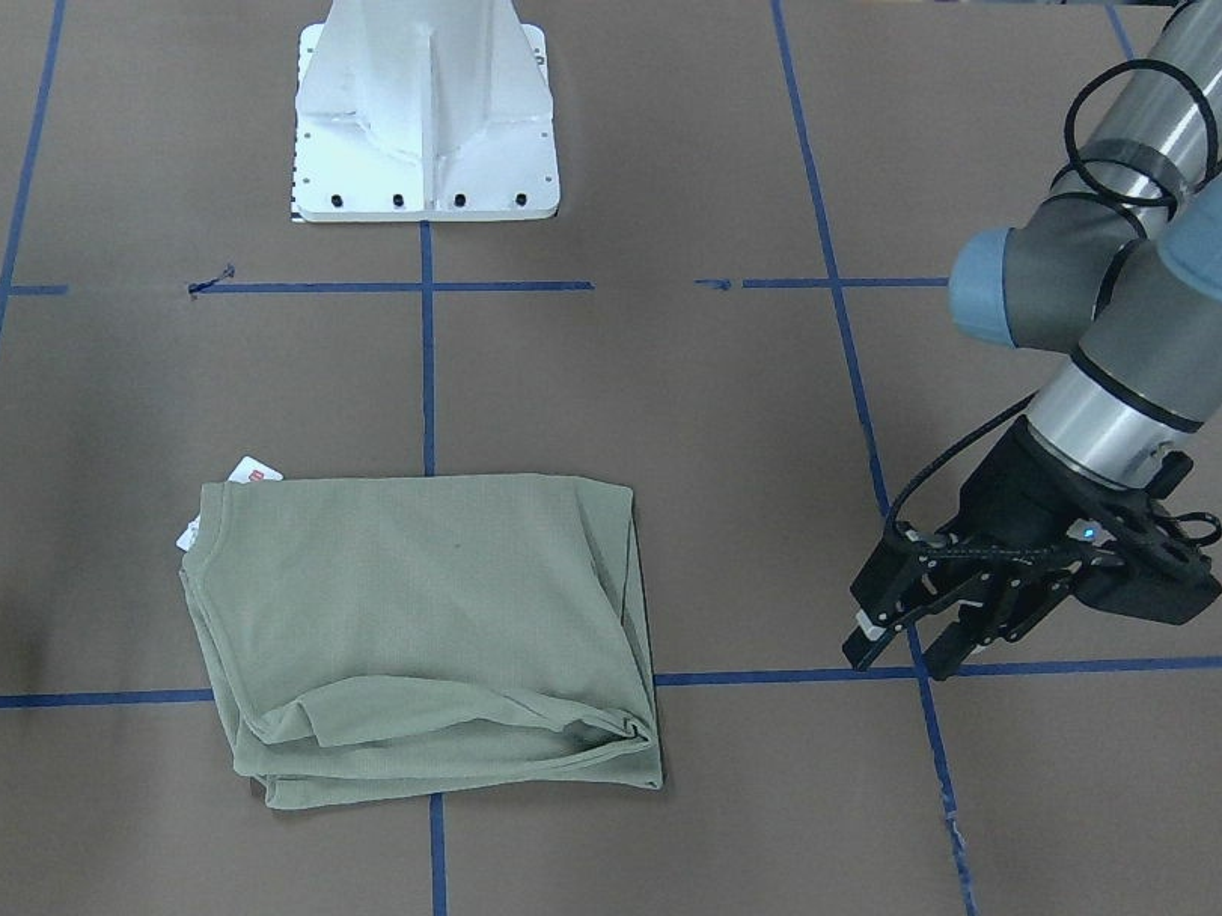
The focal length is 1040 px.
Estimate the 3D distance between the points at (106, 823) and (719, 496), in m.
0.568
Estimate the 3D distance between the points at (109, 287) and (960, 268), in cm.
73.6
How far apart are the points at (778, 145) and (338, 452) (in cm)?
58.1
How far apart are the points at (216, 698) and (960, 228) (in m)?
0.860
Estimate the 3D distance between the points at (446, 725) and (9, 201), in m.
0.686
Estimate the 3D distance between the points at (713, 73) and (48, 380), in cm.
76.2
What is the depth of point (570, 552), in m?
0.838
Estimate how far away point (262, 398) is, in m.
0.937
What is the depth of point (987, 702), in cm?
84.5
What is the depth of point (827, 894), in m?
0.779
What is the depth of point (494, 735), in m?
0.792
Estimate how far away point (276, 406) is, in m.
0.936
